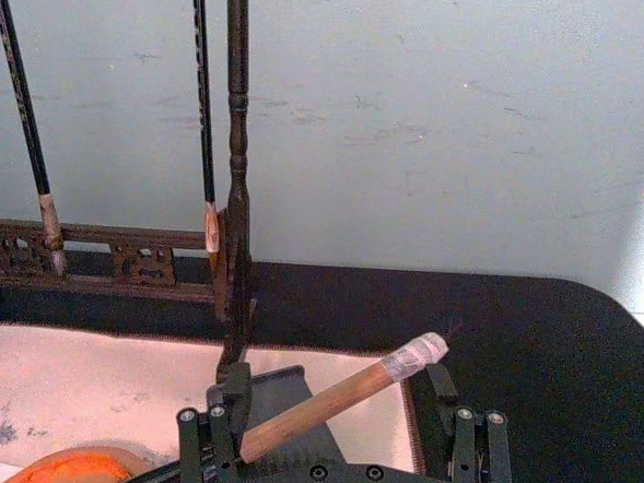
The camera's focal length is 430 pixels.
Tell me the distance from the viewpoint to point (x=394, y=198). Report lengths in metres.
Depth: 0.470 metres.
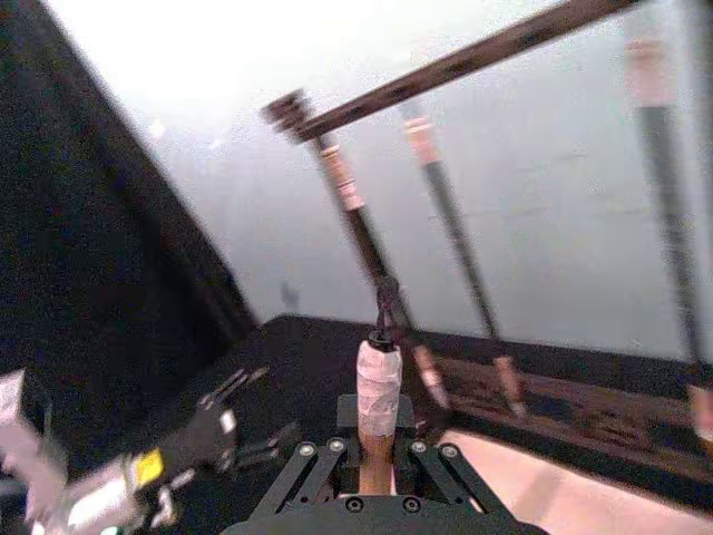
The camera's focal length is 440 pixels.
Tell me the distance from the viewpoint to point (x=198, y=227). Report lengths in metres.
Depth: 0.964 metres.
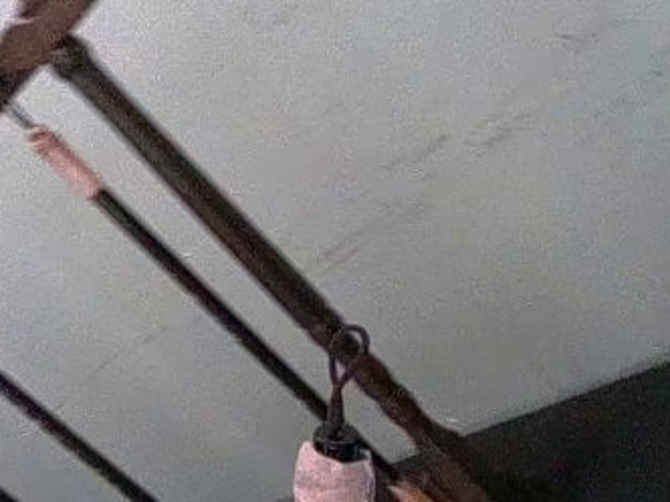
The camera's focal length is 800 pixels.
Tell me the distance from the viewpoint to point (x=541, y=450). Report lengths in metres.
Depth: 0.462 metres.
